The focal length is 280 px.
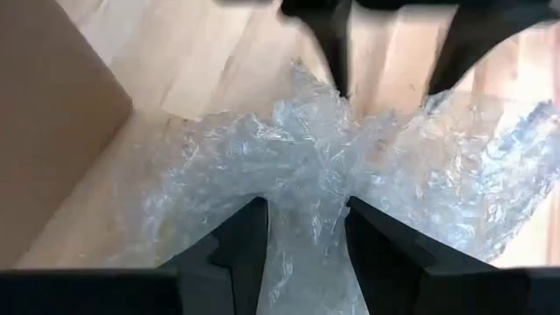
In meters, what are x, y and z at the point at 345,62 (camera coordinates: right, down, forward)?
(0.037, -0.058, 0.167)

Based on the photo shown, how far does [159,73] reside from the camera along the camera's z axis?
0.790 feet

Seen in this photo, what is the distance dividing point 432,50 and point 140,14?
0.934 feet

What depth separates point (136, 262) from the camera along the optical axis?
7.52 inches

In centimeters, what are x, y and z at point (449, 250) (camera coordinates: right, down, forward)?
(3.9, 2.1, 6.5)

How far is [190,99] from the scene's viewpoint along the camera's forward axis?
0.776 ft

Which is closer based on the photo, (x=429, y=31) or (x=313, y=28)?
(x=313, y=28)

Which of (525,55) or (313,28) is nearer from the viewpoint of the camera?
(313,28)

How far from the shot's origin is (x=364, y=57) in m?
0.272

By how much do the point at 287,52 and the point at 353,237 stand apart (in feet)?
0.693

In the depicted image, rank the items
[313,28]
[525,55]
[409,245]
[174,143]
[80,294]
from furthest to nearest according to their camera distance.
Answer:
[525,55]
[174,143]
[313,28]
[409,245]
[80,294]

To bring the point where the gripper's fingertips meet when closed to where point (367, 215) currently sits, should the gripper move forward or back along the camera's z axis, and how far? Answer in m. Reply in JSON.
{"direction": "back", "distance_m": 0.023}

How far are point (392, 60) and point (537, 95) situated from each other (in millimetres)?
159

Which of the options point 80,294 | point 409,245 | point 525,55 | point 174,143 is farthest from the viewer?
point 525,55

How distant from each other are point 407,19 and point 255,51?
6.56 inches

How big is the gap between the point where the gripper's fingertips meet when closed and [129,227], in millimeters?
151

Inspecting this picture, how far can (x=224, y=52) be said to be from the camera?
0.254 meters

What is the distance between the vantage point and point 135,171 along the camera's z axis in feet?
0.697

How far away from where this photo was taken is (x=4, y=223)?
160 mm

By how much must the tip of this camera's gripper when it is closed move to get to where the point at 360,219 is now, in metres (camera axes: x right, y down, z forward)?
(0.014, -0.001, -0.022)

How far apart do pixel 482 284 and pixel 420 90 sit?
26.1cm

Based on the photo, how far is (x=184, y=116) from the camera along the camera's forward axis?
231 millimetres

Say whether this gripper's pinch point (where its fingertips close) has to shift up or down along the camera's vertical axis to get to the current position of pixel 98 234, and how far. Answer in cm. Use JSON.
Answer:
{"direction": "down", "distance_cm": 3.3}

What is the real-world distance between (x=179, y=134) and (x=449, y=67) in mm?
193

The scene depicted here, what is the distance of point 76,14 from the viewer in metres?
0.251

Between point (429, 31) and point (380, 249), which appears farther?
point (429, 31)

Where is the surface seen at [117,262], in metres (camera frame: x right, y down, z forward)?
(-0.112, 0.070, 0.191)
